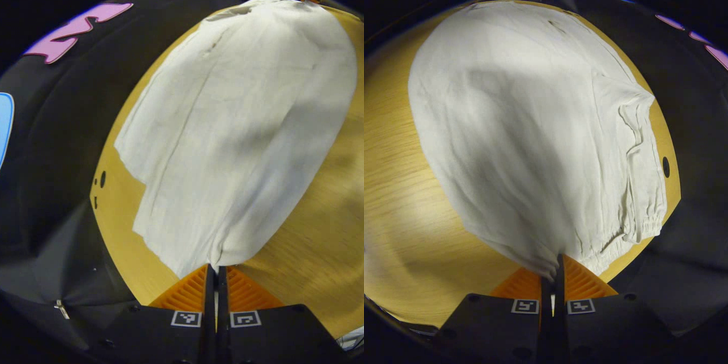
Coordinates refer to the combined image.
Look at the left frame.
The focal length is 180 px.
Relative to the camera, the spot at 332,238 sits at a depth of three inches.
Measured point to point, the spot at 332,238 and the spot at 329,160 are three inches apart.
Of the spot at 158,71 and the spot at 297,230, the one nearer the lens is the spot at 297,230.
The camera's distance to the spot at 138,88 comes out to eighteen inches.
